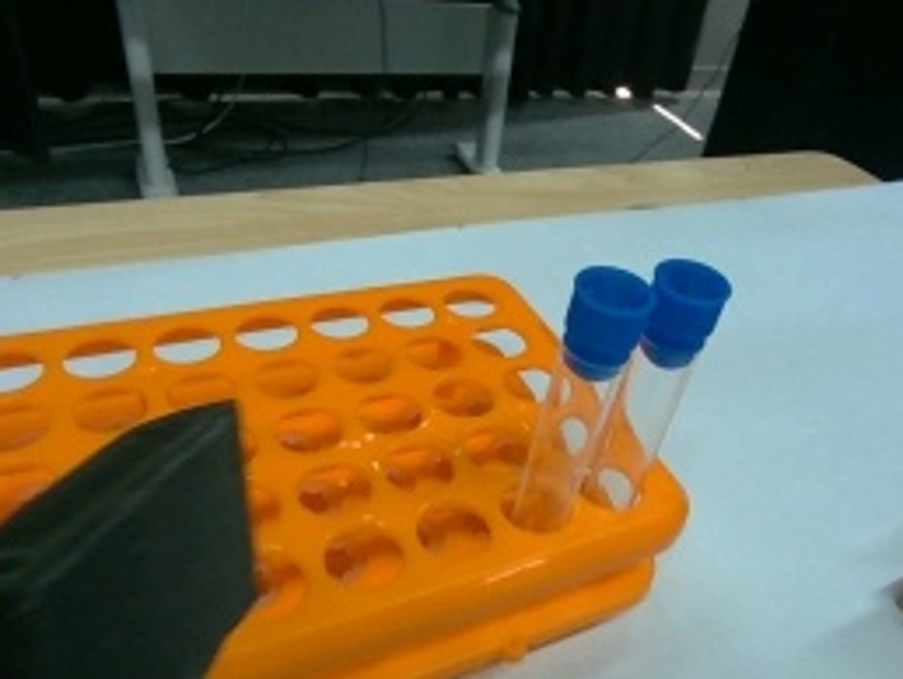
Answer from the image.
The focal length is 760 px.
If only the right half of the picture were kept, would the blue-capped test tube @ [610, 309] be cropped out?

No

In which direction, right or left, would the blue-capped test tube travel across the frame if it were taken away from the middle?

Right

